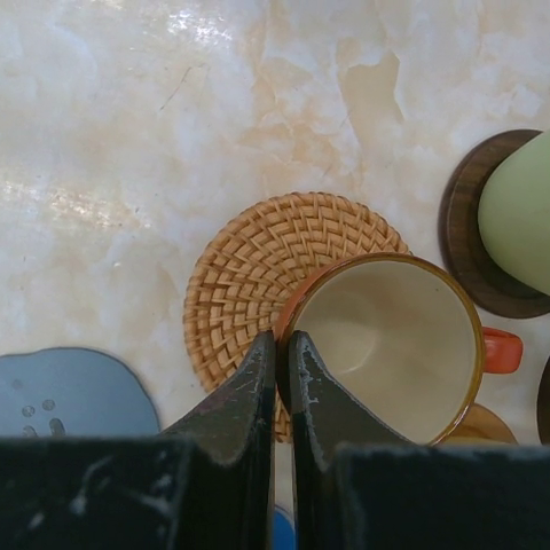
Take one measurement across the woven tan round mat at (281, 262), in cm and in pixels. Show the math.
Real size ~ 9.2 cm
Edge pixels: (184, 331), (363, 205)
Size in the image = sqrt((363 - 184)**2 + (331 - 205)**2) = 219 px
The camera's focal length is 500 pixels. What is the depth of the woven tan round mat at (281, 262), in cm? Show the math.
Distance from the camera = focal length * real size / size in the image = 500 * 9.2 / 219 = 21.0 cm
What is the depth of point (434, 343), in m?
0.16
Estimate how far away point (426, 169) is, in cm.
22.7
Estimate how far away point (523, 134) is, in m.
0.23
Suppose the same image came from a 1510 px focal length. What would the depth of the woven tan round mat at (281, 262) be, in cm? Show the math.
Distance from the camera = focal length * real size / size in the image = 1510 * 9.2 / 219 = 63.4 cm
